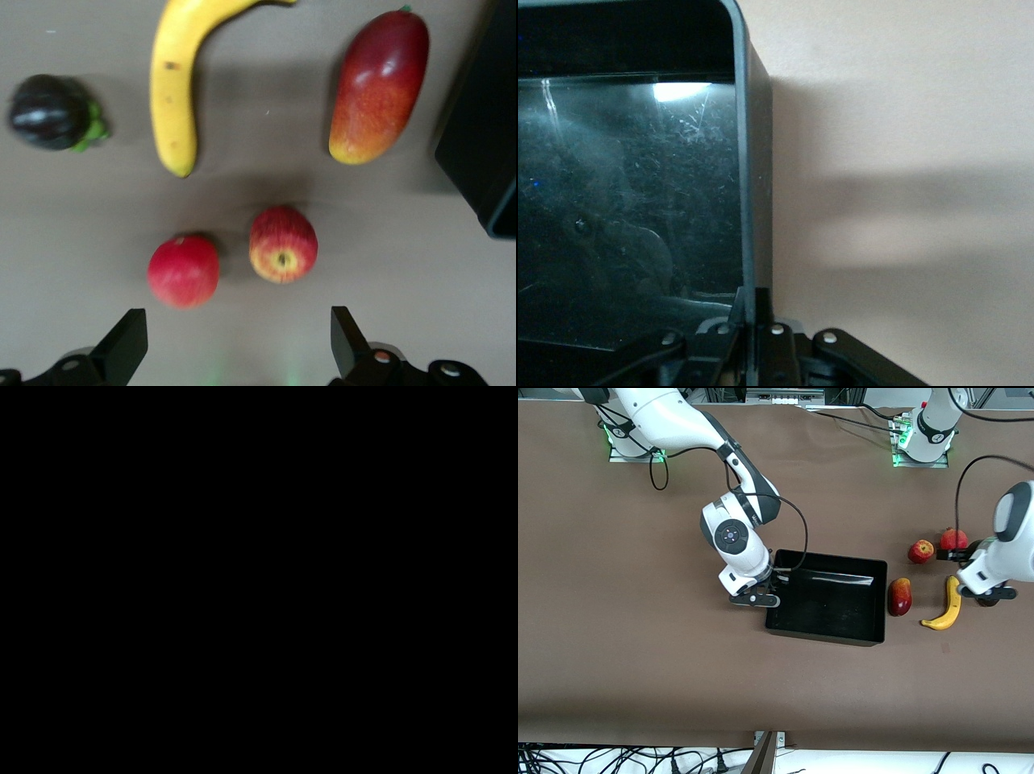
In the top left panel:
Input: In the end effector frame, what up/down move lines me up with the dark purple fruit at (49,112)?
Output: 12.1 cm up
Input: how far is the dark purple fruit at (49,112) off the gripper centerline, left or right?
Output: 15.7 cm left
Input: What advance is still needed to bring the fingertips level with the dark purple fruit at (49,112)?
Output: 9.1 cm
